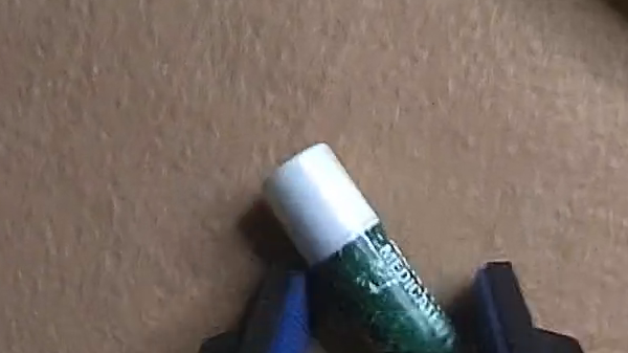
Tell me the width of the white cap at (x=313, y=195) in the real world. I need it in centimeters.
1.5 cm
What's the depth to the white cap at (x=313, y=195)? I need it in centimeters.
11.5 cm
